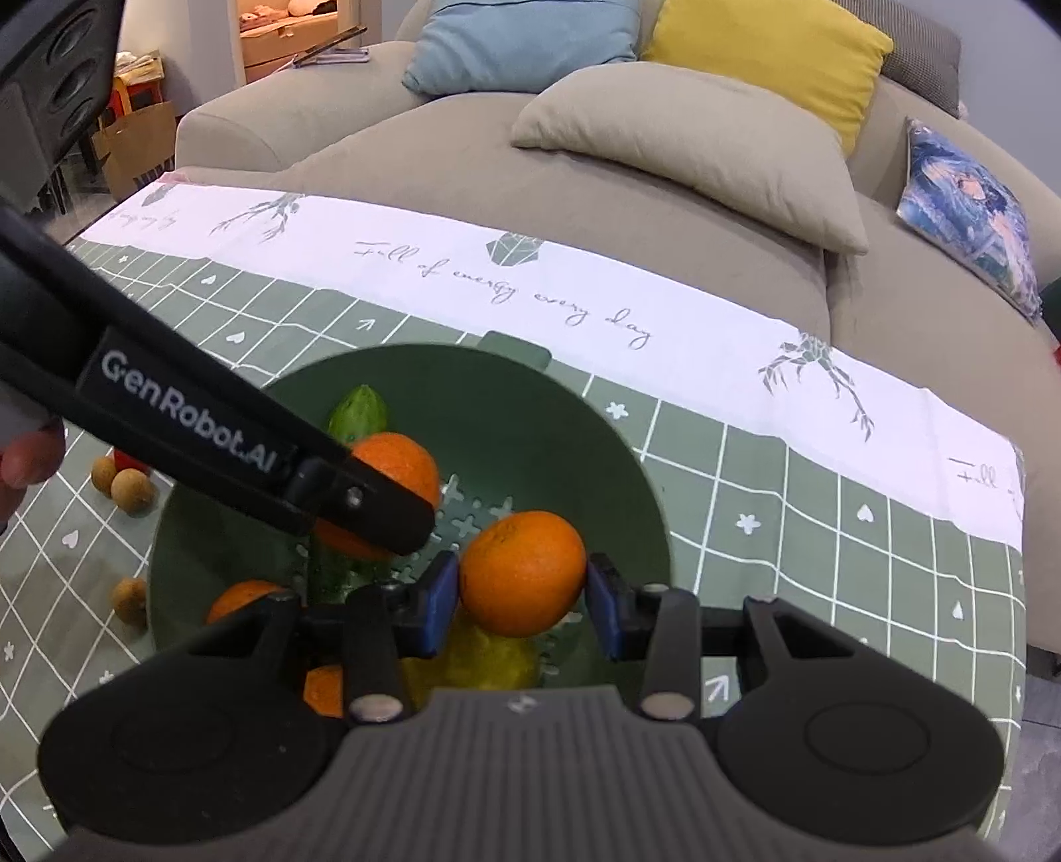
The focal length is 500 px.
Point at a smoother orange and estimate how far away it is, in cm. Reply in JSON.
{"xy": [524, 567], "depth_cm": 13.0}
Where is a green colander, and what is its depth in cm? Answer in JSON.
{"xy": [514, 441], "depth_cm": 23.2}
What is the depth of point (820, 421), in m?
0.32
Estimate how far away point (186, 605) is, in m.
0.15
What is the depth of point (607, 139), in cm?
48.7
